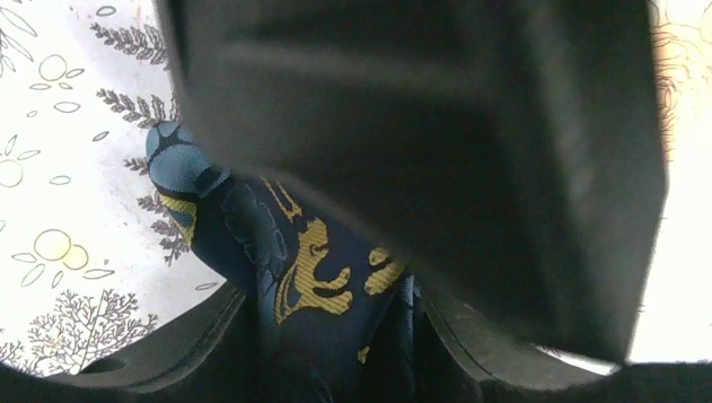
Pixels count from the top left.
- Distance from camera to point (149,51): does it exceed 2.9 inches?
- Yes
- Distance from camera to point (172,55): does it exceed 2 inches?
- Yes
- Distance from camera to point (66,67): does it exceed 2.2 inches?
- Yes
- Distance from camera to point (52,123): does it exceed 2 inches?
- Yes
